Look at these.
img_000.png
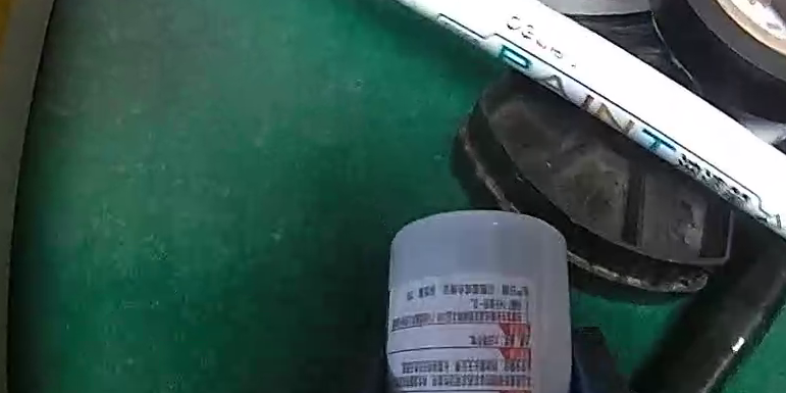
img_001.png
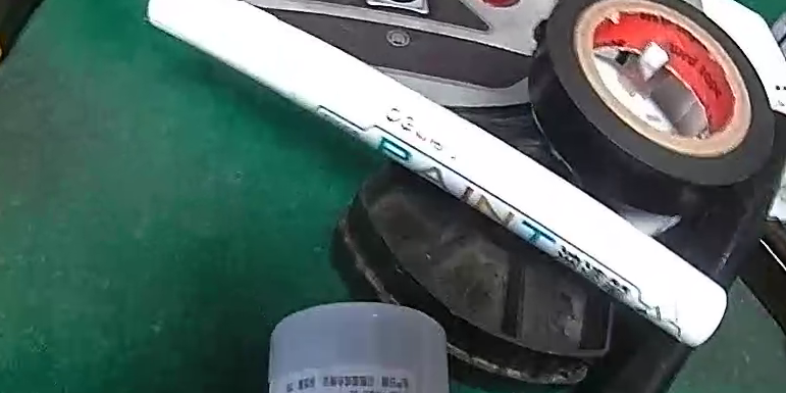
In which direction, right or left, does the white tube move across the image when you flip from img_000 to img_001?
left
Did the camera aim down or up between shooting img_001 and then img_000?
down
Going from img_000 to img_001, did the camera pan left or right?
right
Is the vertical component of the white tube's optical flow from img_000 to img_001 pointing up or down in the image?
down
